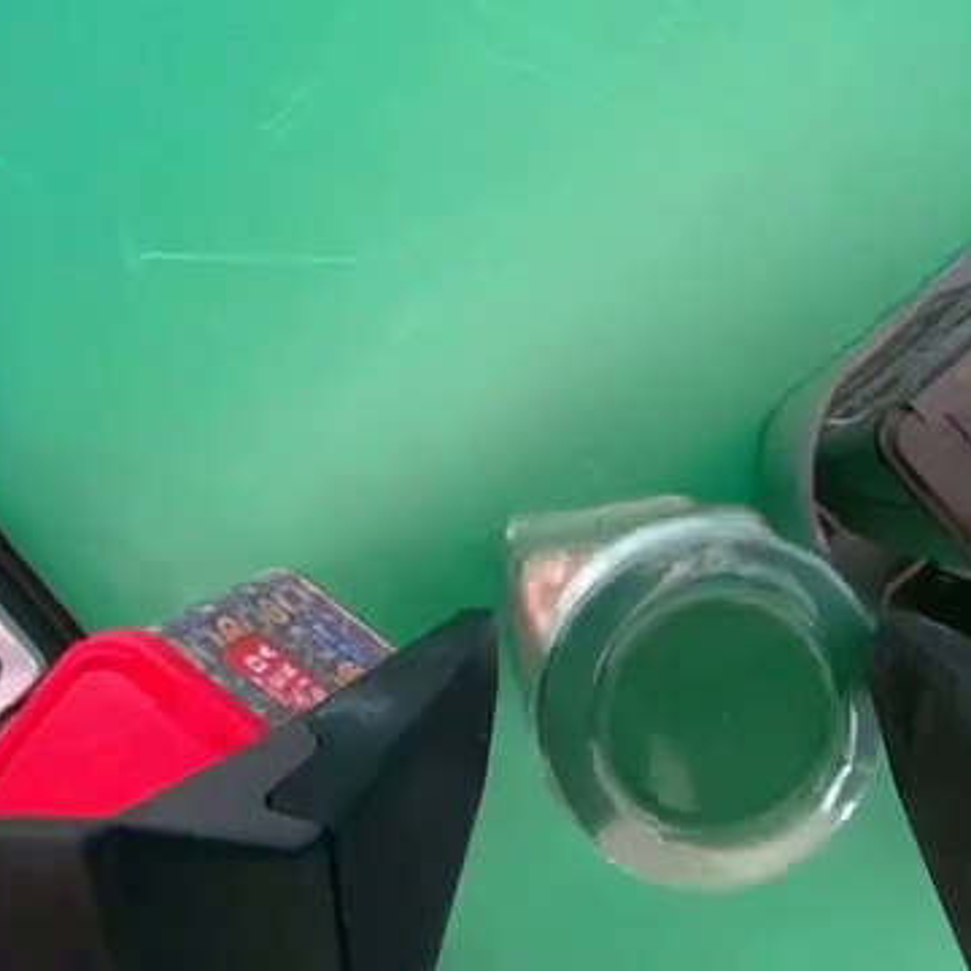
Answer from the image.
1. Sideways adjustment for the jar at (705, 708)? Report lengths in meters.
0.005 metres to the right
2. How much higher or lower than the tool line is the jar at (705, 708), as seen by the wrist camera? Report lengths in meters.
0.003 metres down
